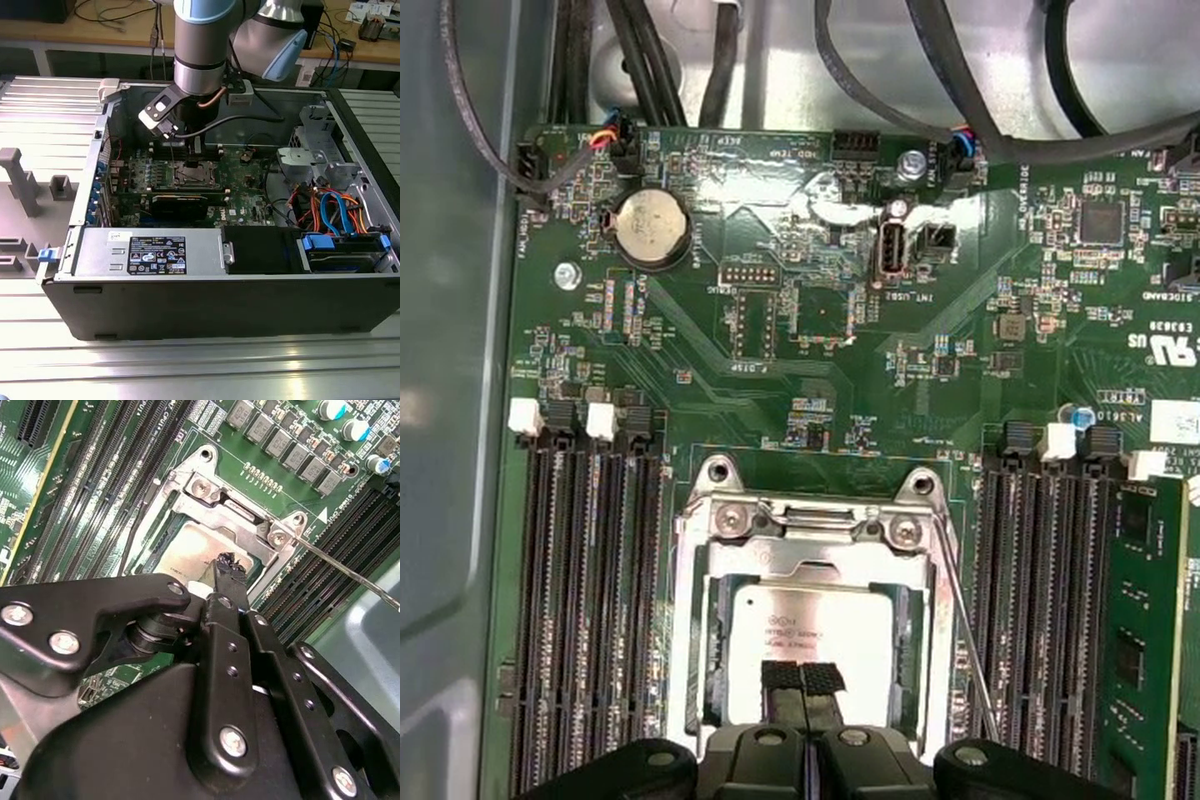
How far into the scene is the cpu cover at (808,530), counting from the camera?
6.9 in
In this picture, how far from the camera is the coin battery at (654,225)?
7.0 in
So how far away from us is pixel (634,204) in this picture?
7.0 in
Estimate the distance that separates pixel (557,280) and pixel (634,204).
1.2 in
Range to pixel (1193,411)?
7.2 in
